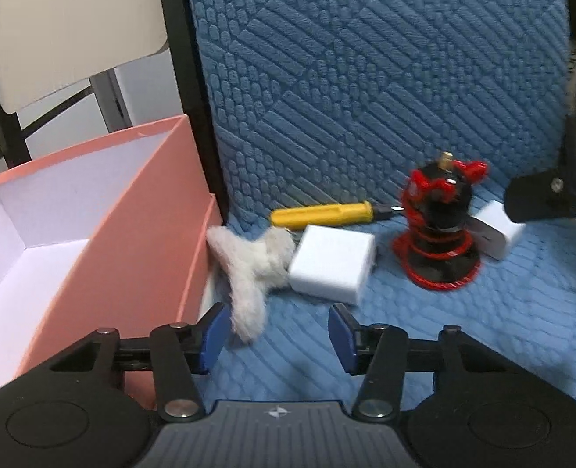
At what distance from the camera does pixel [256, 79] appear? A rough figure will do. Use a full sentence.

In this image, the depth of pixel [256, 79] is roughly 253 millimeters.

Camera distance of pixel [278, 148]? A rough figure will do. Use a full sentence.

The camera is separated from pixel [278, 148] by 287 millimeters.

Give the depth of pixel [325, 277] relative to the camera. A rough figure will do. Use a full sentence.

From the viewpoint of this photo, pixel [325, 277] is 222 millimeters away.

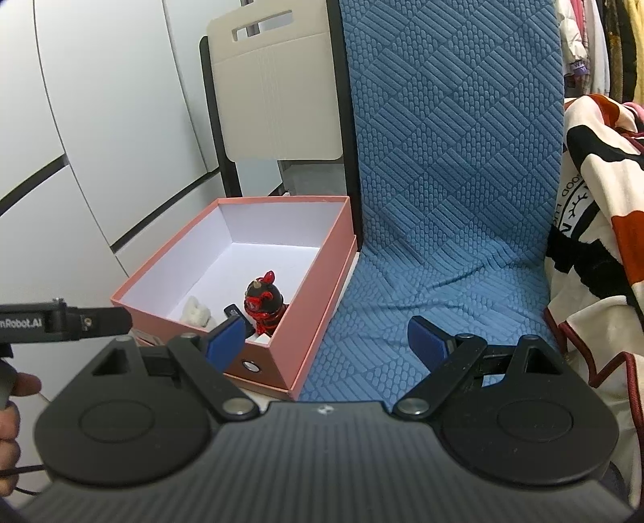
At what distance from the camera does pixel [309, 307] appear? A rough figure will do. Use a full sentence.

In this image, the depth of pixel [309, 307] is roughly 380 millimeters.

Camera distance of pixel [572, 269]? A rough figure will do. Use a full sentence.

The camera is separated from pixel [572, 269] by 323 millimeters.

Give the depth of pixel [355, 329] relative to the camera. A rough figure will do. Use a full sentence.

From the viewpoint of this photo, pixel [355, 329] is 438 millimeters away.

